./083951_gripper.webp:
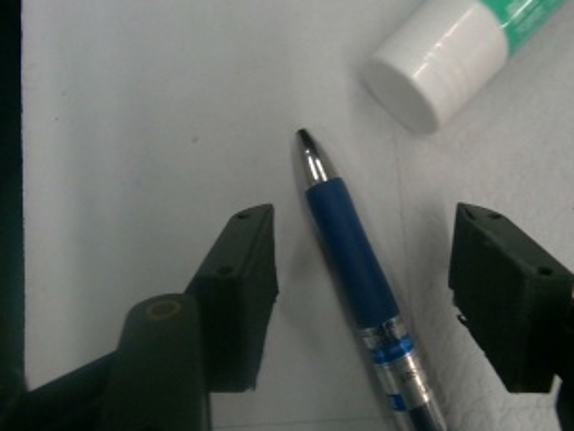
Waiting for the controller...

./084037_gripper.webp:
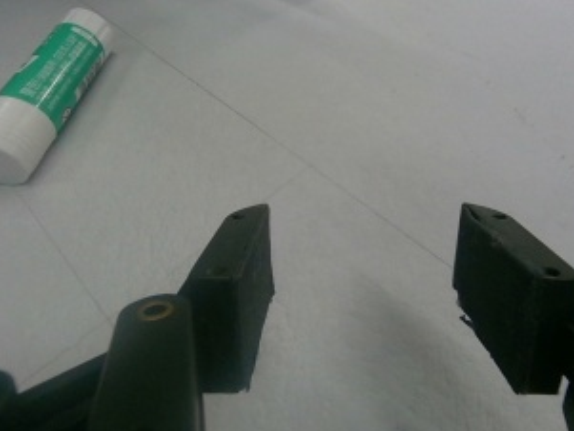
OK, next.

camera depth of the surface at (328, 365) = 125 mm.
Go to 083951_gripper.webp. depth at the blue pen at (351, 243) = 105 mm.
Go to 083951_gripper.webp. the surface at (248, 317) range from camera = 72 mm.
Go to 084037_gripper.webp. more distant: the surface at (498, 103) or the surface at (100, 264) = The surface at (498, 103).
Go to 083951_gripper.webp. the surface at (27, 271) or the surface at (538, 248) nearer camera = The surface at (538, 248).
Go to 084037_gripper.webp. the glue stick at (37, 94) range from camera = 182 mm.
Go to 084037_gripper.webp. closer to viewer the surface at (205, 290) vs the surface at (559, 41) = The surface at (205, 290).
